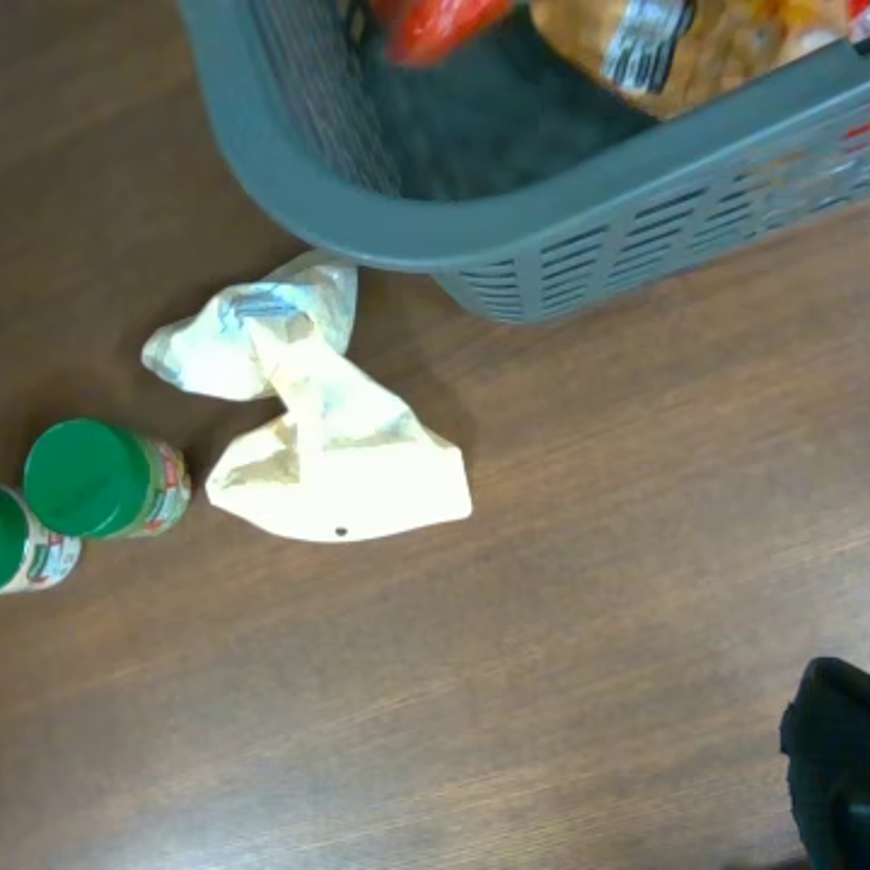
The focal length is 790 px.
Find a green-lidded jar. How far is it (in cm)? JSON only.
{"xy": [107, 484], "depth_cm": 43.0}
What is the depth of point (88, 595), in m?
0.517
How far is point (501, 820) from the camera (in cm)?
44.5
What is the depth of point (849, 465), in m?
0.429
